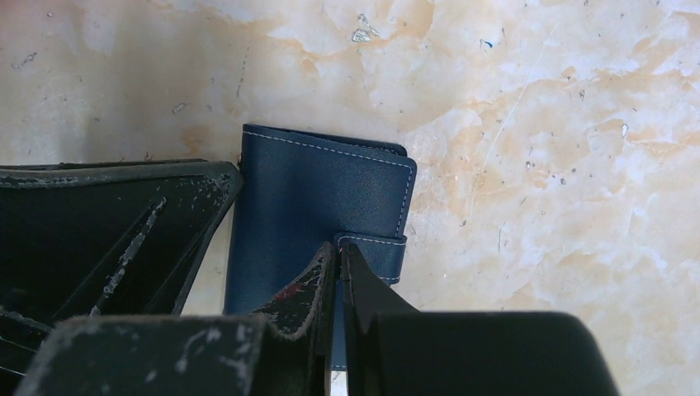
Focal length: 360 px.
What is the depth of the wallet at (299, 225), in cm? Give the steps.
Actual size ≈ 7.7 cm
Edge pixels: (234, 218), (405, 238)
Apparent size = √((405 − 234)² + (238 − 218)²) = 172 px
Depth = focal length × actual size ÷ apparent size = 360 × 7.7 ÷ 172 = 16.1 cm
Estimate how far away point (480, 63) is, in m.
0.16
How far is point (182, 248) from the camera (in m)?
0.12
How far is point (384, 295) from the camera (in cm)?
9.0
